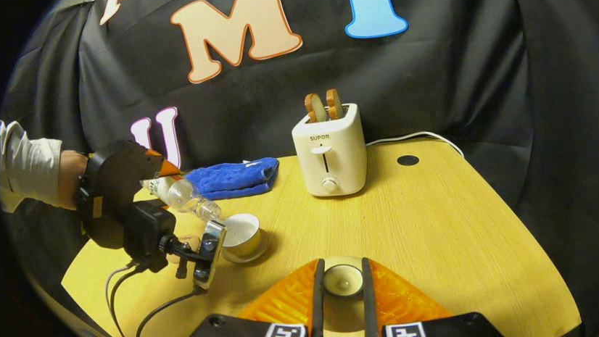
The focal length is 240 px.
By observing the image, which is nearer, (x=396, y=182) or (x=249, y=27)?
(x=396, y=182)

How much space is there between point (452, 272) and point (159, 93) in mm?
1014

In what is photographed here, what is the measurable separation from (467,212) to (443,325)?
1.085 ft

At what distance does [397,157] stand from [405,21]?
415mm

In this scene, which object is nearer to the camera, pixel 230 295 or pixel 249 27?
pixel 230 295

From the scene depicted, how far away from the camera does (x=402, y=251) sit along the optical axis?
286mm

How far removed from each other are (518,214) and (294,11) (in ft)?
3.360

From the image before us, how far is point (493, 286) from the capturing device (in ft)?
0.551

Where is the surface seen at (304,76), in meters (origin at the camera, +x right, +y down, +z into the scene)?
(0.007, -0.292, 0.608)

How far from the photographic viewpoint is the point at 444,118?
0.528 m

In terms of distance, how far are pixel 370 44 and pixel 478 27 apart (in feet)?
1.026

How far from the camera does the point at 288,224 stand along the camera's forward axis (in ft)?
1.426

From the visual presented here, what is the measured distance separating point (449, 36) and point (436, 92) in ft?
0.604

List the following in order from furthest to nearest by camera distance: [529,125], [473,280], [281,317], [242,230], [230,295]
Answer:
[529,125] > [242,230] > [230,295] > [473,280] > [281,317]

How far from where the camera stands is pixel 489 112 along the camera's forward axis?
0.469 m

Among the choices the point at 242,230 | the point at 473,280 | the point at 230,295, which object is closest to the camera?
the point at 473,280

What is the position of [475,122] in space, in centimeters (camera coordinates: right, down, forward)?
(48.5, -15.0, 50.2)

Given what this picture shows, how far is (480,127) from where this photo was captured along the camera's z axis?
505 millimetres

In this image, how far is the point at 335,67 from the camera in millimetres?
572

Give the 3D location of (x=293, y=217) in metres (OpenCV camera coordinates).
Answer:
(-0.014, 0.110, 0.450)

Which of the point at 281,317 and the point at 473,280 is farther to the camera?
the point at 473,280

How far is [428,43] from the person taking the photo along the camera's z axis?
43.7 centimetres

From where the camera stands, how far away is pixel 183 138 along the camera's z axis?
0.823m
